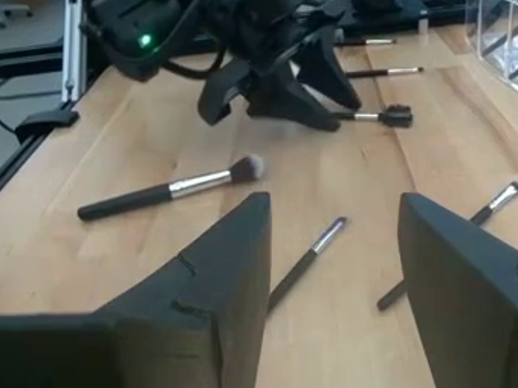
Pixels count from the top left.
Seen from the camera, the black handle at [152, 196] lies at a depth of 36 cm.
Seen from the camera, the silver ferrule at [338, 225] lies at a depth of 32 cm.
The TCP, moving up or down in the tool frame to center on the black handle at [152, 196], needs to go 12 cm down.
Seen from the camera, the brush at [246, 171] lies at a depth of 38 cm.
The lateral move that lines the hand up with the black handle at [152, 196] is 11 cm left.
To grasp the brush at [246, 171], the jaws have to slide left.
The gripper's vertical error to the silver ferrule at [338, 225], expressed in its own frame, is 11 cm down.
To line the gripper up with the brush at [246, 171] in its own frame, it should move 5 cm left and 11 cm down.
